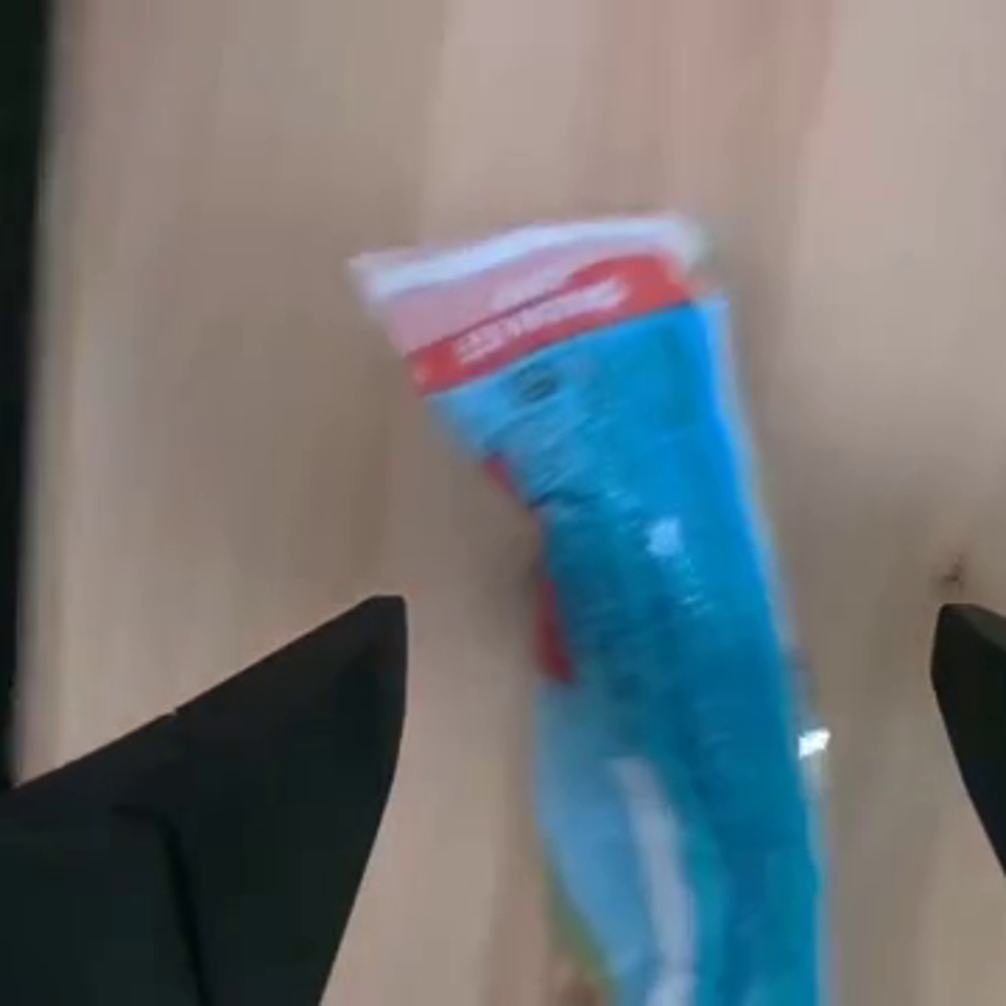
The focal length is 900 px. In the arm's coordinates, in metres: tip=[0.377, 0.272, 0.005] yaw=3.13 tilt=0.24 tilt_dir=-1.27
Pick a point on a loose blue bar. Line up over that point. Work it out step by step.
Loose blue bar: at (644, 560)
Where the gripper would land: (688, 645)
Error right in the picture ~ -0.004 m
Error up in the picture ~ 0.014 m
Picture right, in the arm's axes = (cos(yaw), sin(yaw)) = (cos(3.13), sin(3.13)) = (-1.000, 0.012)
Picture up, in the arm's axes = (-sin(yaw), cos(yaw)) = (-0.012, -1.000)
Move = error right * picture right + error up * picture up = -0.004 * (-1.000, 0.012) + 0.014 * (-0.012, -1.000) = (0.004, -0.014) m
New position = tip + move = (0.377, 0.272) + (0.004, -0.014) = (0.381, 0.258) m
Length of the move = sqrt(0.004**2 + (-0.014)**2) = 0.015 m
Lined up to begin with (within 0.02 m)? 0.015 < 0.02, so yes
